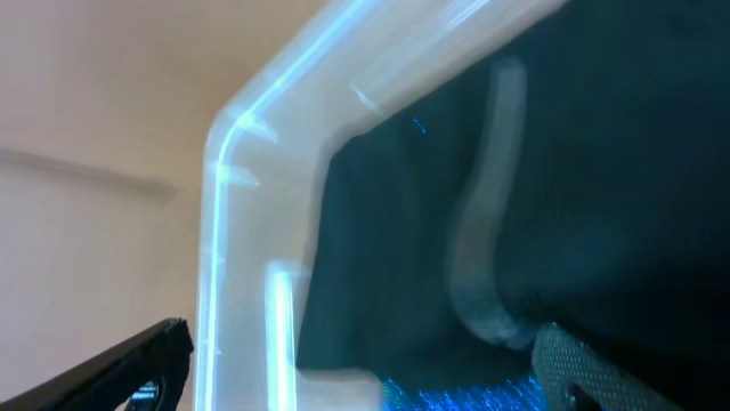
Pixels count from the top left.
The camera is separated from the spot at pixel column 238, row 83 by 46.0 centimeters.
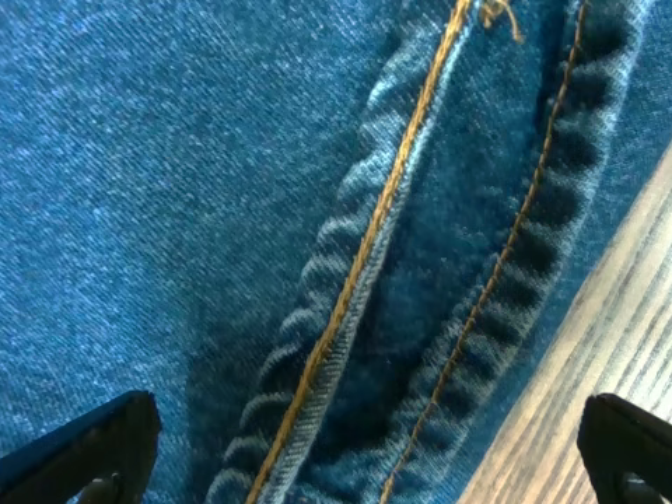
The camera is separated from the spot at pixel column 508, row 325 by 9.9 centimeters.
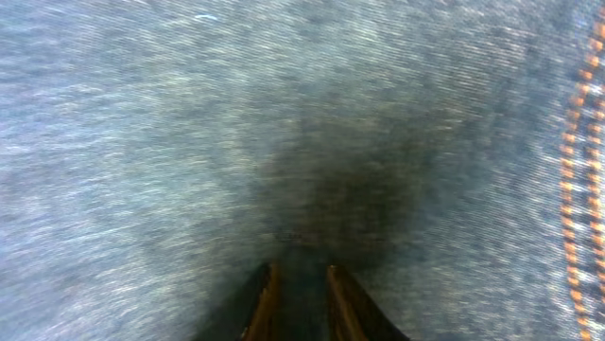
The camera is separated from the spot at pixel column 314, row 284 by 8.9 centimeters.
